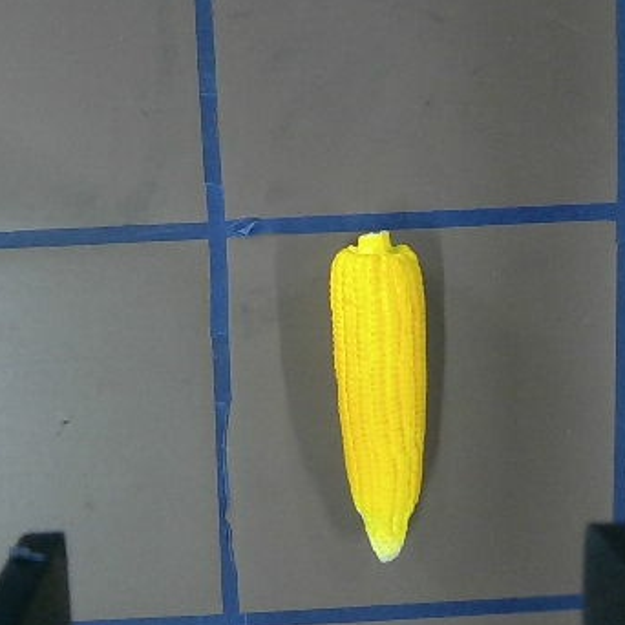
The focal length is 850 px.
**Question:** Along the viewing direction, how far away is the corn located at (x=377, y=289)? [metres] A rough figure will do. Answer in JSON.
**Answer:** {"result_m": 0.45}

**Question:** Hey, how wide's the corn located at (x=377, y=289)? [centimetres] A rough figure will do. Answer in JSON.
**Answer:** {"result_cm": 5}

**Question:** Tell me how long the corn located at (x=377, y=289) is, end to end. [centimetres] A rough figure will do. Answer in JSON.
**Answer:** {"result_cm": 19}

